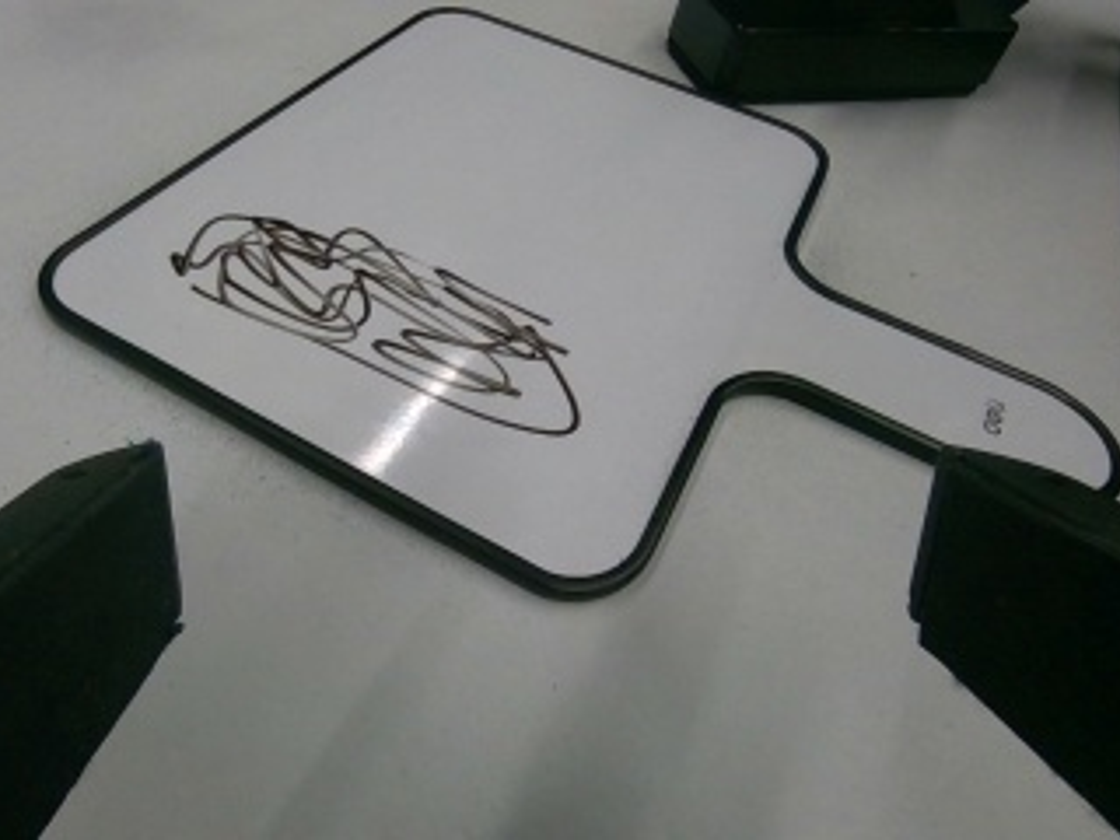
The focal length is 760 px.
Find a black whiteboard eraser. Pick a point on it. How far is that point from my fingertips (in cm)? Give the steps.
Where the fingertips would meet: pixel (541, 470), depth ≈ 11.4 cm
Black whiteboard eraser: pixel (761, 50), depth ≈ 26.6 cm
Ahead = object depth − fingertip depth = 26.6 − 11.4 = 15.2 cm
Right of the fingertips ≈ 9.1 cm
Down from the fingertips ≈ -13.8 cm
Total distance = √(ahead² + right² + down²) = √(15.2² + 9.1² + (-13.8)²) = 22.5 cm
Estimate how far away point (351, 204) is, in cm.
21.8
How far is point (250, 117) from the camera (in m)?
0.245
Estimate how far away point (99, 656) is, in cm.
7.3
